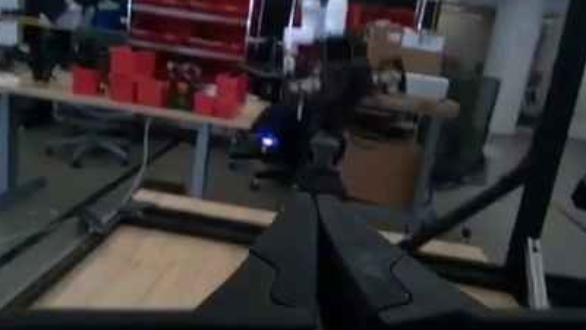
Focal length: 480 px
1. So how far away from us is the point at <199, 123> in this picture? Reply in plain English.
In this image, the depth of the point at <199, 123> is roughly 2.50 metres.
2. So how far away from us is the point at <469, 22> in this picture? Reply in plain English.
In this image, the depth of the point at <469, 22> is roughly 5.00 metres.
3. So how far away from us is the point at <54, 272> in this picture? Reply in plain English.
In this image, the depth of the point at <54, 272> is roughly 0.70 metres.
